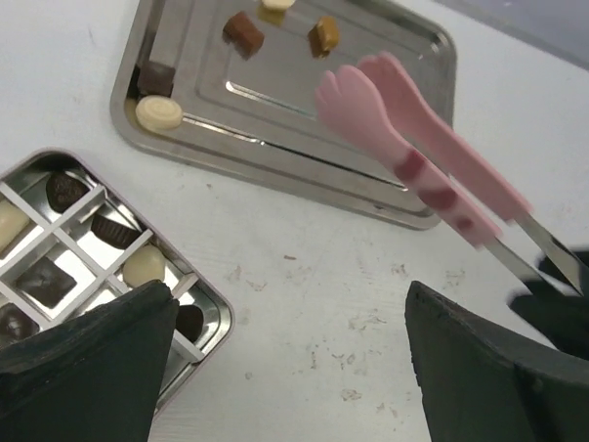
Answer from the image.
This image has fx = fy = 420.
Question: How far must I push the gripper forward so the fingertips line up with the dark chocolate at 14,325 (inches)? A rough figure will do.
Answer: 2

Question: With 20 in more along my pointing direction, would I still be short of the metal tray at 249,134?
Answer: No.

Question: gripper axis vs the metal tray at 249,134: inside 2 in?
Answer: No.

Question: Figure out whether the dark chocolate at 14,325 lies left or right of the hand.
Answer: left

